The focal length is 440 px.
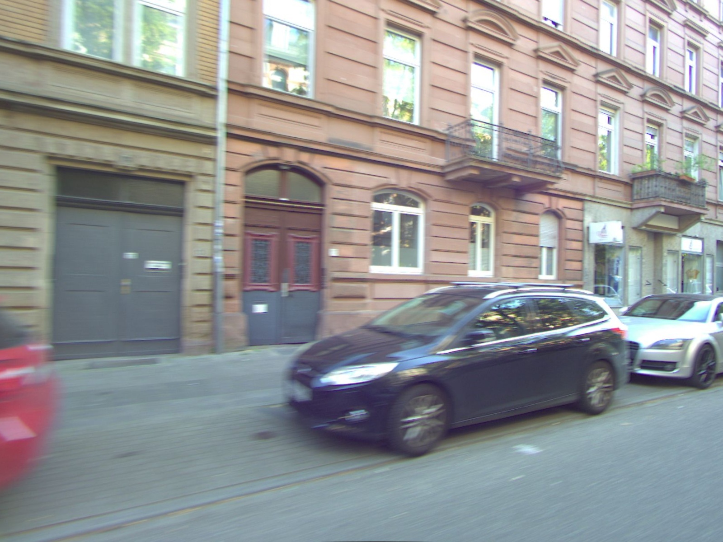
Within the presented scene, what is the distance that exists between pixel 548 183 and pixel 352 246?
569 cm

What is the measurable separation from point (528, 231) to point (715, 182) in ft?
41.9

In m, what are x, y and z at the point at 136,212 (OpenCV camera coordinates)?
(-3.95, -1.00, 8.00)

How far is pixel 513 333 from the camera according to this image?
181 inches

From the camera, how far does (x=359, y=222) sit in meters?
9.98

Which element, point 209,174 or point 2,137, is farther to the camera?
point 209,174

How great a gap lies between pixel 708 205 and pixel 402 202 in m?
14.6

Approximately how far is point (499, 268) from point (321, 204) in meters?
5.40

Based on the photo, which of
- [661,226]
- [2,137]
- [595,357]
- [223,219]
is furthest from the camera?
[661,226]

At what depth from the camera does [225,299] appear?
855 centimetres

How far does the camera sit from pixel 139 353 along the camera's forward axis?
25.8ft

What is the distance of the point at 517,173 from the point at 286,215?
5804 mm

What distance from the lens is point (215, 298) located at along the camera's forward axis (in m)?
8.28

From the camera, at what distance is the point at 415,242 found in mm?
11031

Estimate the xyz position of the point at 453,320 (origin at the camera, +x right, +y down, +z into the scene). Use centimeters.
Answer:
(90, 46, 429)

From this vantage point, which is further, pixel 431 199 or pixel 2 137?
pixel 431 199

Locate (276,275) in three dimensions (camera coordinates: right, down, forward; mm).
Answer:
(-1755, 94, 9275)

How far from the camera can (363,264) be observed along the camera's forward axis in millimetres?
9995

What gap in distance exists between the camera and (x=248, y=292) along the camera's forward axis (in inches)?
356

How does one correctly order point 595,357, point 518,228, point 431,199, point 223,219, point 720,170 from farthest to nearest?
point 720,170 → point 518,228 → point 431,199 → point 223,219 → point 595,357

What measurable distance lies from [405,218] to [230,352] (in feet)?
18.9

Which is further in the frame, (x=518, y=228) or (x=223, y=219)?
(x=518, y=228)

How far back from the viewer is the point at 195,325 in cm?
817
